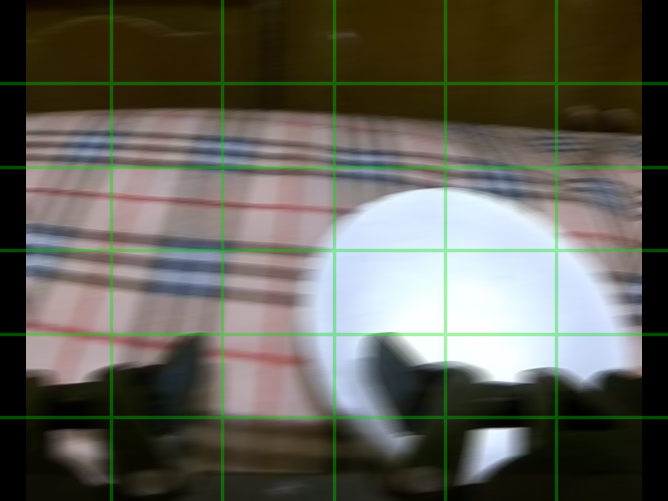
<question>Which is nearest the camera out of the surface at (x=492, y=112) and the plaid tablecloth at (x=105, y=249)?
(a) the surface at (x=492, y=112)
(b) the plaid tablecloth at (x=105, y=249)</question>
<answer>b</answer>
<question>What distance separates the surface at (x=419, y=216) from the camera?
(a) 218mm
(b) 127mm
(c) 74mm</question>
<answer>a</answer>
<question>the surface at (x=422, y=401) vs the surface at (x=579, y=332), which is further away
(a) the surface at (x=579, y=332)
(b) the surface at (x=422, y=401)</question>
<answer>a</answer>
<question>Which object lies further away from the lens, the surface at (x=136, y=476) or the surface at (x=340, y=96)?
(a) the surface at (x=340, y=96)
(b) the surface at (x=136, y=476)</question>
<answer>a</answer>
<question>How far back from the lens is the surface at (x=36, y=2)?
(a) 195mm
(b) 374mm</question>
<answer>b</answer>
